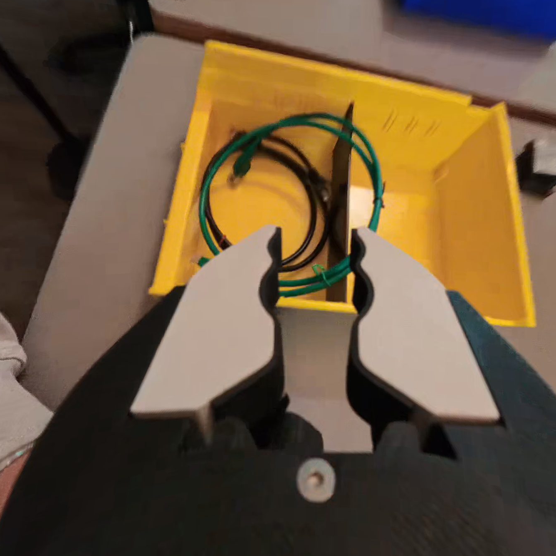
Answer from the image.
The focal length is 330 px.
Query: please estimate depth for pixel (61, 515)
Options: 4.3 inches | 2.3 inches | 8.0 inches | 15.2 inches
Result: 2.3 inches
Query: How far does pixel (199, 336) lie from the point of view of this shot?
Options: 1.5 inches | 7.1 inches | 3.3 inches
Result: 3.3 inches
Query: Calculate the distance from pixel (508, 426) to pixel (302, 340).
Options: 3.4 inches | 18.9 inches | 10.6 inches | 6.0 inches
Result: 10.6 inches
Query: Where along the depth axis is pixel (185, 265), counting from the camera?
Options: 5.9 inches | 49.3 inches | 24.3 inches | 12.0 inches
Result: 12.0 inches
Query: In this image, is pixel (151, 164) over 30 inches away from the camera?
Options: Yes | No
Result: No
Query: Please report the distance between the lens and pixel (302, 340).
Options: 6.9 inches | 2.0 inches | 3.7 inches | 12.9 inches
Result: 12.9 inches
Query: How far is pixel (508, 426) from me, looking through this camera?
Options: 0.5 inches | 5.1 inches | 2.4 inches | 1.1 inches
Result: 2.4 inches
